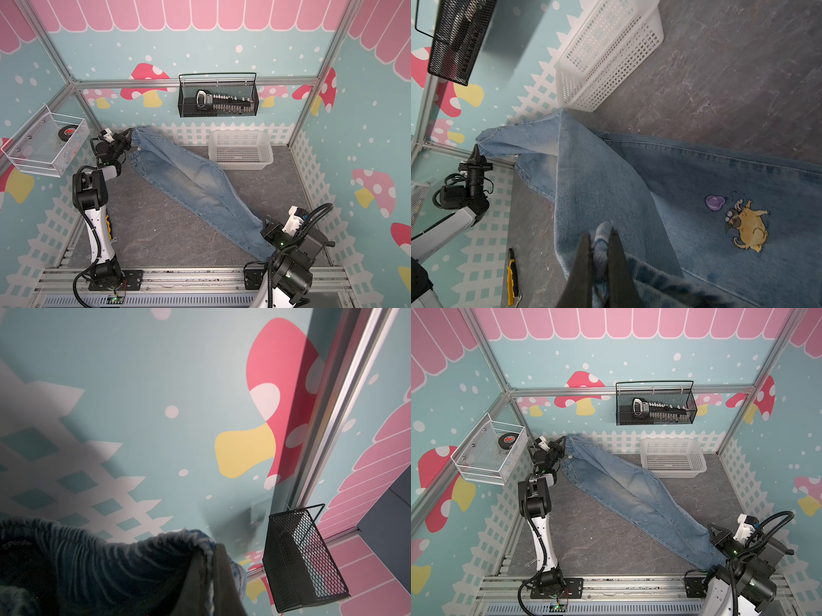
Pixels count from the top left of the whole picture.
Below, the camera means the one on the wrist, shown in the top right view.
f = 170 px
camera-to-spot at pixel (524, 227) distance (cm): 67.2
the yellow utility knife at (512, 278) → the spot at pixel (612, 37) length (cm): 87.1
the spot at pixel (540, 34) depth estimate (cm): 54.6
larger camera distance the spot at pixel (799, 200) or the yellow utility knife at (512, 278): yellow utility knife at (512, 278)
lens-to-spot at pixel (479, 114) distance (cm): 68.7
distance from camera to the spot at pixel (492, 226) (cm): 78.9
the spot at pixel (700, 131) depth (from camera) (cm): 32.9
